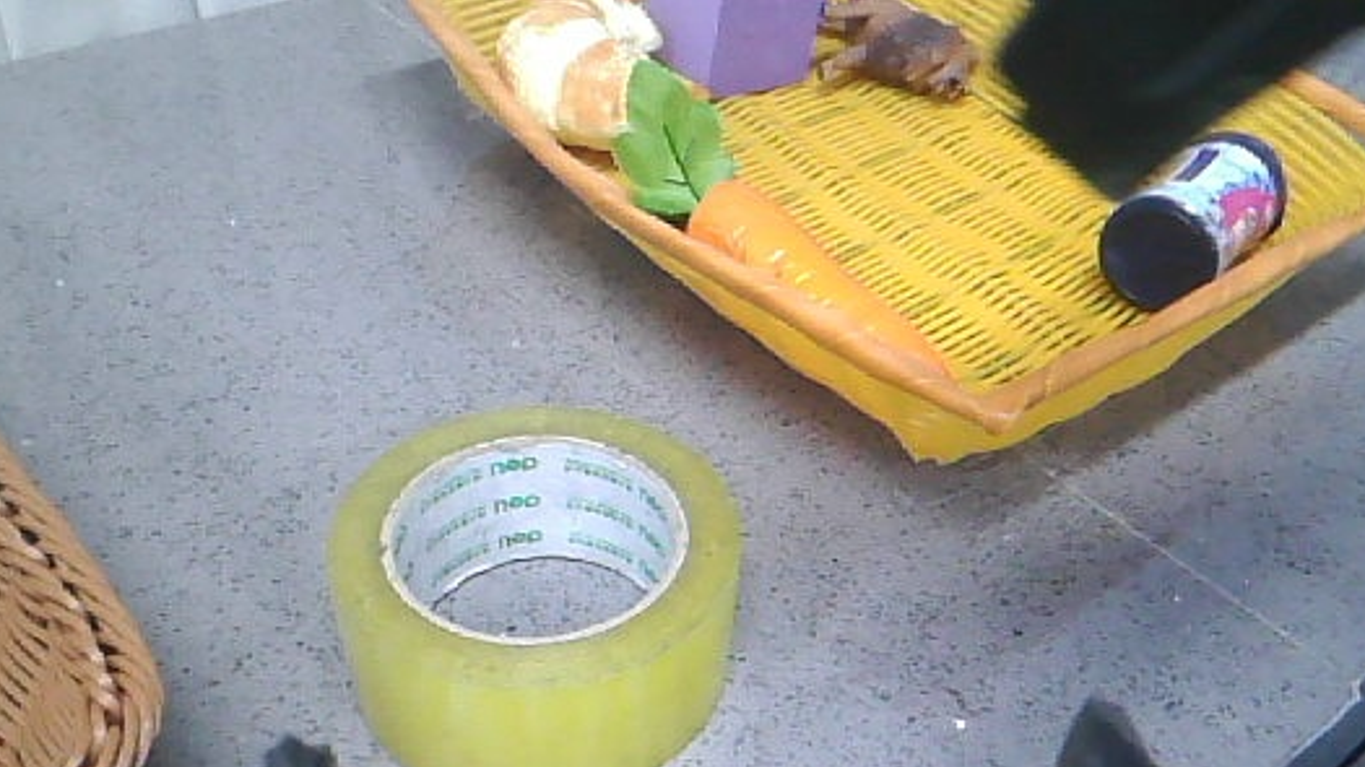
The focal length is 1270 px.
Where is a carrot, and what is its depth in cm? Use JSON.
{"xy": [796, 256], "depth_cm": 46.7}
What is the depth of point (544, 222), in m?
0.548
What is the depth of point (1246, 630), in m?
0.400
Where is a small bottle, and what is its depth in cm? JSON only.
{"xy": [1192, 219], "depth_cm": 47.5}
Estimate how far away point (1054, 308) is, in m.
0.510
